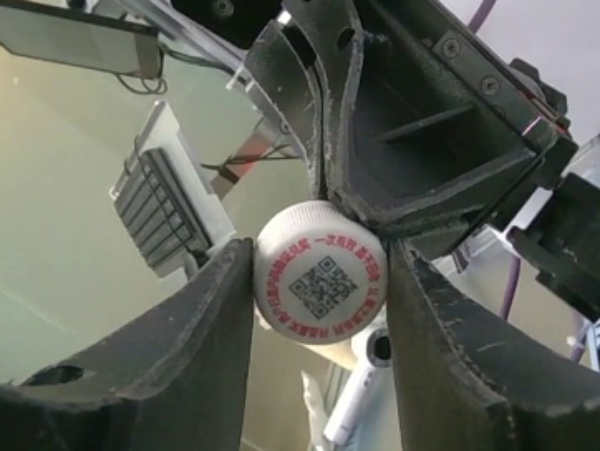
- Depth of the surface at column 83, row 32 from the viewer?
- roughly 69.1 cm
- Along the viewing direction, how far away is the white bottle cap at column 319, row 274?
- roughly 13.4 cm
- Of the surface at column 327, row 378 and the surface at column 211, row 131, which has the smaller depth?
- the surface at column 211, row 131
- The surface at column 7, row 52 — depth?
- roughly 79.2 cm
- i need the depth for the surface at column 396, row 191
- roughly 15.2 cm
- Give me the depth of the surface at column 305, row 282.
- roughly 13.5 cm
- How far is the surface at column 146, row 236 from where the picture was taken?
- roughly 86.8 cm
